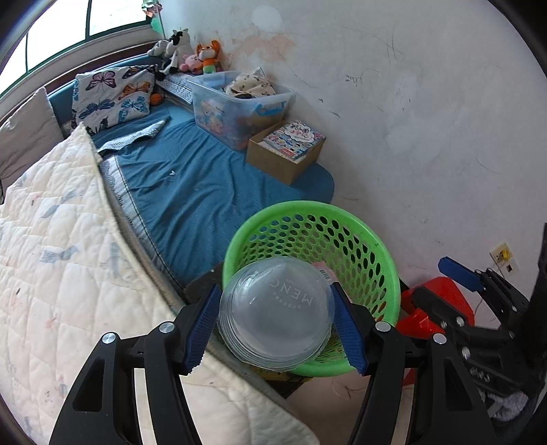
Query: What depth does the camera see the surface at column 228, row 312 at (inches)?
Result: 4.3 inches
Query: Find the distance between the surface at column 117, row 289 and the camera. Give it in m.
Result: 0.178 meters
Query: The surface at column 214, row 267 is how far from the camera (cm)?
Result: 51.6 centimeters
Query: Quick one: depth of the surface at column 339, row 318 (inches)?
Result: 4.0 inches
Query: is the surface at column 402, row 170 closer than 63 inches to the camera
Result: yes
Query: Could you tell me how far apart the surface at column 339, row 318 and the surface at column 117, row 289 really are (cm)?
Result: 21.9 centimeters
